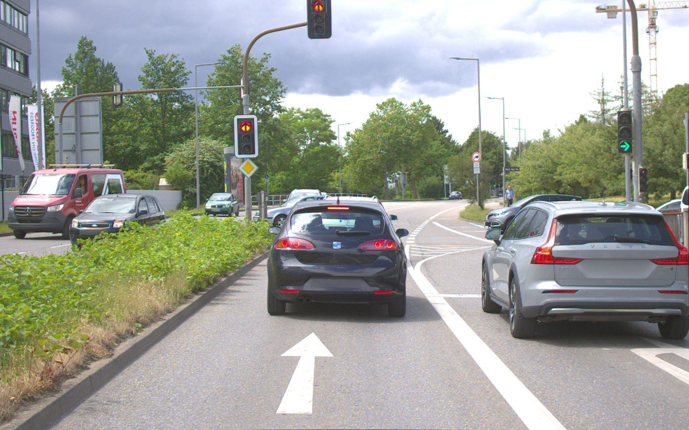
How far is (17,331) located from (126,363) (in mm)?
1391

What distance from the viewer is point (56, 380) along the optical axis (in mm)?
8632

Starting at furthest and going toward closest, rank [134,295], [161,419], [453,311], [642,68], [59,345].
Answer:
[642,68]
[453,311]
[134,295]
[59,345]
[161,419]

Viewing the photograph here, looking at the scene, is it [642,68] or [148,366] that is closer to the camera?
[148,366]

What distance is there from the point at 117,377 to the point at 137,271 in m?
6.07

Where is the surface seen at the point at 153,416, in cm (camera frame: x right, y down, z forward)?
(-132, 143, 860)

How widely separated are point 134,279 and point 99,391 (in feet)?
21.9

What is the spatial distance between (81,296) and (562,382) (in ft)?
16.3

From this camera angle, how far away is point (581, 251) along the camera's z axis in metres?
12.0

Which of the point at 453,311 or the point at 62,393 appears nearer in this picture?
the point at 62,393

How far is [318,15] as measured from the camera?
32276 mm

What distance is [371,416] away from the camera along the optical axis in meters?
8.63

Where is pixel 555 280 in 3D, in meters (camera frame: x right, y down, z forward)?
(2.10, 0.69, 12.13)

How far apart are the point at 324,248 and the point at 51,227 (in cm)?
2593

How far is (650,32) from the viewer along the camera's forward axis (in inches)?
917

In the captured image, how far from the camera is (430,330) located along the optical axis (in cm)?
1430

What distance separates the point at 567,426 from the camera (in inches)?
335

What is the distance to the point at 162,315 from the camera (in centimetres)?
1327

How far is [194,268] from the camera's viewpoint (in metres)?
17.9

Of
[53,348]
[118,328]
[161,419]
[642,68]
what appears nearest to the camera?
[161,419]

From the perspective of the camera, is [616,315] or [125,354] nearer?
[125,354]

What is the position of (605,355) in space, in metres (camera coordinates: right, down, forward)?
(2.59, 1.42, 12.10)

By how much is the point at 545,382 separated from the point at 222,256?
405 inches
